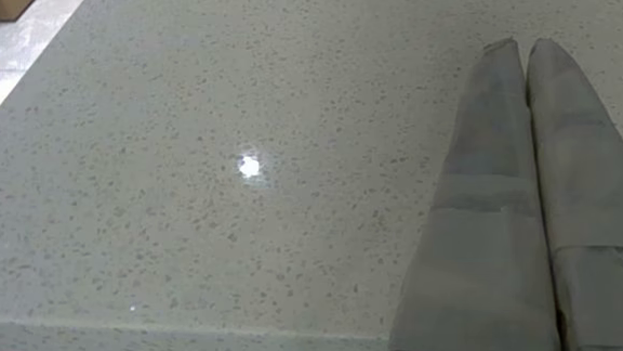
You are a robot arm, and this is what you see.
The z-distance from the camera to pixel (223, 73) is 19 in.
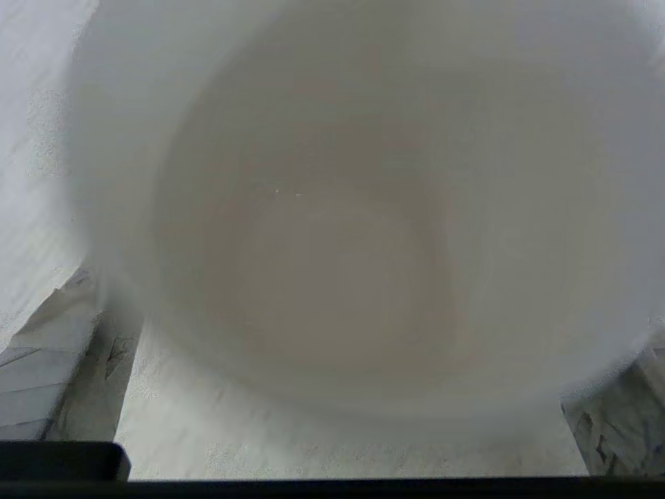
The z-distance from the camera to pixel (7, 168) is 6 in.
